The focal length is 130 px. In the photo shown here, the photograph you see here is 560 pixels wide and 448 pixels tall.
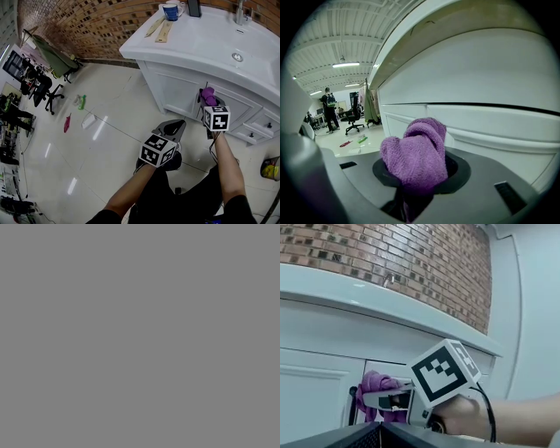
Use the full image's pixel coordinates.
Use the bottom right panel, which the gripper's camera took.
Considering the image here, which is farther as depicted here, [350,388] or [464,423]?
[350,388]

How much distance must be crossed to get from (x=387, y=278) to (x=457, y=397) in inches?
30.09

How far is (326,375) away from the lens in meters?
0.20

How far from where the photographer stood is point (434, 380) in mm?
150

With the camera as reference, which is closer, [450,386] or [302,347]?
[450,386]

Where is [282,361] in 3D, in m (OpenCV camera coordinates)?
(-0.240, 0.036, 0.144)

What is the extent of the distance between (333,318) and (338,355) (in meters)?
0.07

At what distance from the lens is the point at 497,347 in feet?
1.78

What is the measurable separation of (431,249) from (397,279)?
0.44 metres

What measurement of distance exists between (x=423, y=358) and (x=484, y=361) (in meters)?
0.49

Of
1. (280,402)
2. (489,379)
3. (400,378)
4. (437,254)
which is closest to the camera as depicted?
(280,402)

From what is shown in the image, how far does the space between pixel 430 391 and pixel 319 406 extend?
0.23 meters

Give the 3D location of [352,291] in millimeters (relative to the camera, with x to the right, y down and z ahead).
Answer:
(-104, -77, 189)

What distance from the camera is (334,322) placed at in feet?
0.68

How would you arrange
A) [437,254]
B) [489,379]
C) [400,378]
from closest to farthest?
[400,378] → [489,379] → [437,254]

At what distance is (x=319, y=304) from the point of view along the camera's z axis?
0.18 m

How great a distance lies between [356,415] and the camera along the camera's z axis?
0.23 m

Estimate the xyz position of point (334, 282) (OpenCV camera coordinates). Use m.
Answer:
(-0.126, -0.092, 0.170)

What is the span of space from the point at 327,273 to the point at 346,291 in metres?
0.04

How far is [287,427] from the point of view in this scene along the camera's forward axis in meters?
0.13

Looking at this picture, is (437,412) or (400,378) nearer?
(437,412)

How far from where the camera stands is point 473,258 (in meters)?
1.36

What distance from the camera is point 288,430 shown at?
13.3 cm
